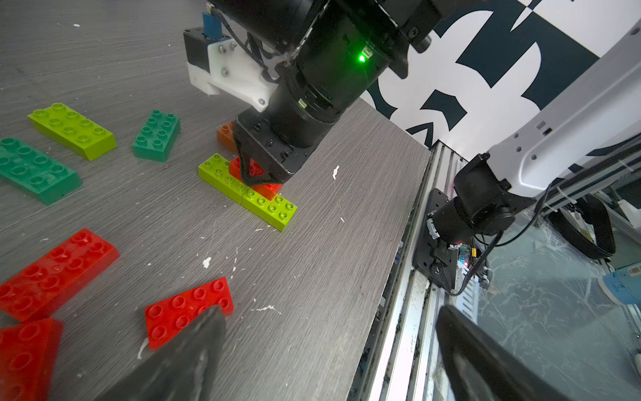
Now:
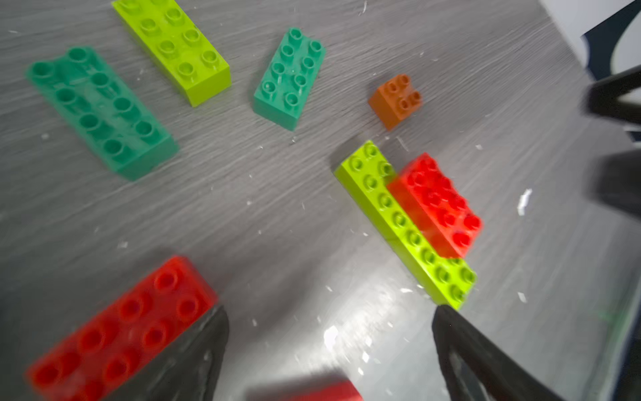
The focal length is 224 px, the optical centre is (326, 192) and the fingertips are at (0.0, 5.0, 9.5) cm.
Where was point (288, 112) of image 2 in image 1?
[157, 149]
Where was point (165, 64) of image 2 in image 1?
[68, 138]
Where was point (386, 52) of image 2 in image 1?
[227, 114]
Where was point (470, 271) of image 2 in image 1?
[291, 203]
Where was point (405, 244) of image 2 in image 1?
[246, 198]
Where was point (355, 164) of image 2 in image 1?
[205, 166]
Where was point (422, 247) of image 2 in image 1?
[256, 197]
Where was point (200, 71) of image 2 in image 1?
[93, 138]
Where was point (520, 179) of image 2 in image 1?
[331, 161]
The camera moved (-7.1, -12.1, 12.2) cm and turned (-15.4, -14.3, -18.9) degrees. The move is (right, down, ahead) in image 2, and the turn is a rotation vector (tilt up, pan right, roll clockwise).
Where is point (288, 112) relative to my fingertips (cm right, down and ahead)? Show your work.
Same point in image 1: (157, 149)
Lens distortion: small
With the camera's turn undone = (157, 149) rotated by (15.4, 14.3, 18.9) degrees = (249, 49)
Disparity in y = 49 - 112 = -63 px
Pixels from centre = 49 - 192 = -143 px
Depth = (focal length · move down - pixels from centre · move ahead) / disparity = (224 · (-12.1) - (-143) · 12.2) / (-63) = (-2710.4 - (-1744.6)) / (-63) = -965.8 / (-63) = 15.3 cm
Right of the camera ≈ -2.6 cm
Down from the camera ≈ -5.2 cm
Offset = (right, down, depth) - fingertips = (-2.6, -5.2, 15.3) - (0.0, 5.0, 9.5) = (-2.6, -10.2, 5.8) cm
Would closing now pinch that exact spot? no
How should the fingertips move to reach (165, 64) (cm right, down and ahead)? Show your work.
Same point in image 1: (68, 138)
Lens distortion: small
With the camera's turn undone = (68, 138) rotated by (15.4, 14.3, 18.9) degrees = (181, 19)
Disparity in y = 19 - 64 = -45 px
Pixels from centre = 19 - 192 = -173 px
Depth = (focal length · move down - pixels from centre · move ahead) / disparity = (224 · (-12.1) - (-173) · 12.2) / (-45) = (-2710.4 - (-2110.6)) / (-45) = -599.8 / (-45) = 13.3 cm
Right of the camera ≈ -9.6 cm
Down from the camera ≈ -7.2 cm
Offset = (right, down, depth) - fingertips = (-9.6, -7.2, 13.3) - (0.0, 5.0, 9.5) = (-9.6, -12.2, 3.8) cm
Would closing now pinch that exact spot? no
